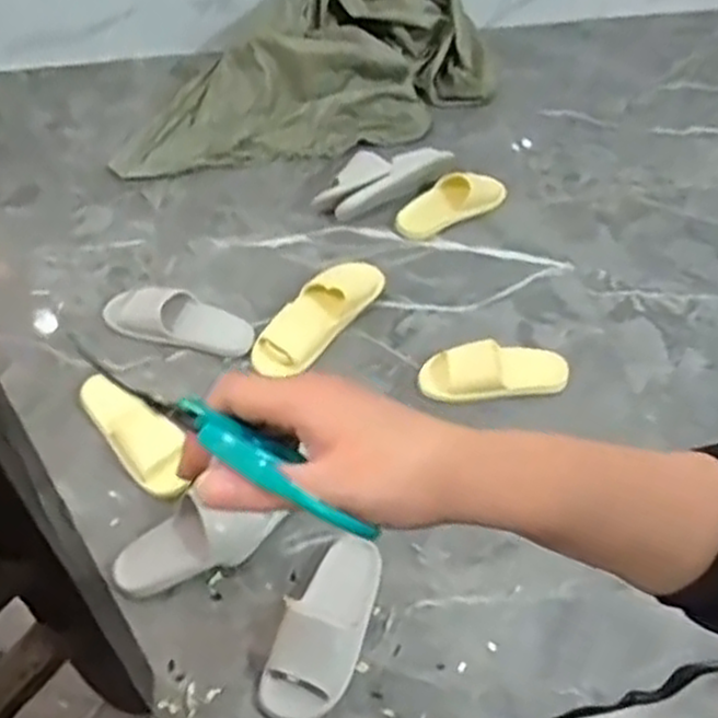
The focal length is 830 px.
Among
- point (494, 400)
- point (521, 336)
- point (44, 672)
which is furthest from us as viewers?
point (521, 336)

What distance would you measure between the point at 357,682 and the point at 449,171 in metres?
0.987

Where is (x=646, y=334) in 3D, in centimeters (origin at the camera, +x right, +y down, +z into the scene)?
(53.8, -4.5, 159.4)

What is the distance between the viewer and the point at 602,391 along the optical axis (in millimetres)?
1495

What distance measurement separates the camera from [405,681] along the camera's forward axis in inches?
45.77

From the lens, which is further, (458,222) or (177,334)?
(458,222)

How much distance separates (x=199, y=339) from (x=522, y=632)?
2.410ft

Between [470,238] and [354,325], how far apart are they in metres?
0.336

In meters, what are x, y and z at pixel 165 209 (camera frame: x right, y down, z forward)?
(-0.400, -0.308, 1.712)

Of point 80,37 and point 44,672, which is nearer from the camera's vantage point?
point 44,672

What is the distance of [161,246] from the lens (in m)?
1.651

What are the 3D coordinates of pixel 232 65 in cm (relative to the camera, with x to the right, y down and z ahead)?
(-28.4, -65.6, 187.4)

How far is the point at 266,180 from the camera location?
1777 mm

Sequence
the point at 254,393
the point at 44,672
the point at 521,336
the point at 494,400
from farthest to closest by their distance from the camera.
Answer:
the point at 521,336, the point at 494,400, the point at 44,672, the point at 254,393

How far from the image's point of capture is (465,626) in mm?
1176

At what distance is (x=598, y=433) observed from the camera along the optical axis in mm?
1498

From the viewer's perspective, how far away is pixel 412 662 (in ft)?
3.877

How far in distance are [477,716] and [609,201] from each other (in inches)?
44.57

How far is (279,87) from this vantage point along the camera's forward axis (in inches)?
73.35

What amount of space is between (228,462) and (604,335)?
1.362m

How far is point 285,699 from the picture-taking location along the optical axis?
1.112 meters

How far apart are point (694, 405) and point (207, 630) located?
3.057 feet

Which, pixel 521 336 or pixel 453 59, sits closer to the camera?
pixel 521 336
